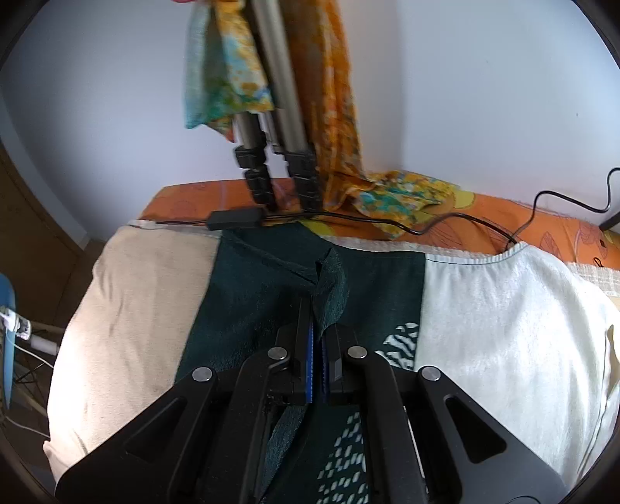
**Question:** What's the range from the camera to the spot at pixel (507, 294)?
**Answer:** about 13.6 cm

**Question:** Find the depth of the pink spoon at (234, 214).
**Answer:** not in view

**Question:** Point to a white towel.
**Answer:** (503, 329)

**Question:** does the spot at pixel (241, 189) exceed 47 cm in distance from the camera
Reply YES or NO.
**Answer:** NO

